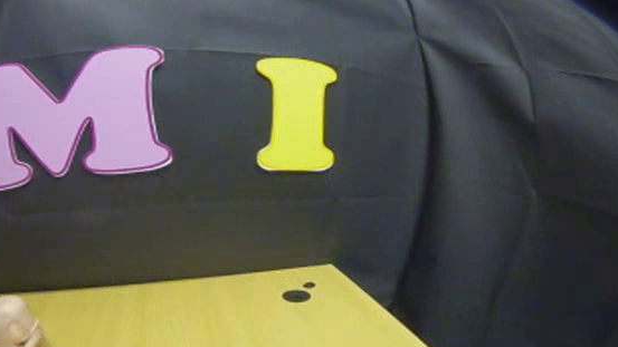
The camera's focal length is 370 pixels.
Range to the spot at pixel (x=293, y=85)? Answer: Close to 71.1 cm.
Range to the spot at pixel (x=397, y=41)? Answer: Close to 82.6 cm.
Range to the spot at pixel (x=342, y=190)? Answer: Close to 81.0 cm.
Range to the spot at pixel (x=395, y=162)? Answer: Close to 86.8 cm.
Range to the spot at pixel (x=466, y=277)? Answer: Close to 84.1 cm.
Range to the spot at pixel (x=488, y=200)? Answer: Close to 81.7 cm.
